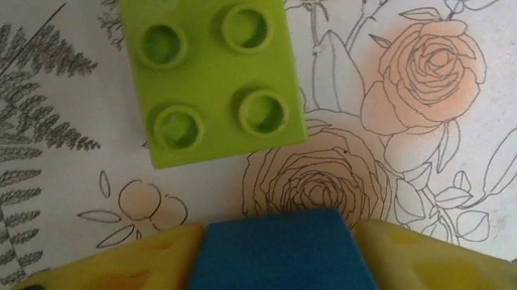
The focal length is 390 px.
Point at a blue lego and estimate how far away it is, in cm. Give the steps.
Position in the image: (280, 268)
Endpoints: (190, 273), (370, 273)
Size in pixels = 370 − 190 = 180 px
Physical size ≈ 3.3 cm
Depth = focal length × physical size ÷ size in pixels = 390 × 3.3 ÷ 180 = 7.2 cm
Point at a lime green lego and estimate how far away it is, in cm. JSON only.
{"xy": [201, 17], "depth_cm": 7.5}
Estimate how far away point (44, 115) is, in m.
0.09
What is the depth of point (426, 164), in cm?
9.9
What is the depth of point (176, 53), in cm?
7.5
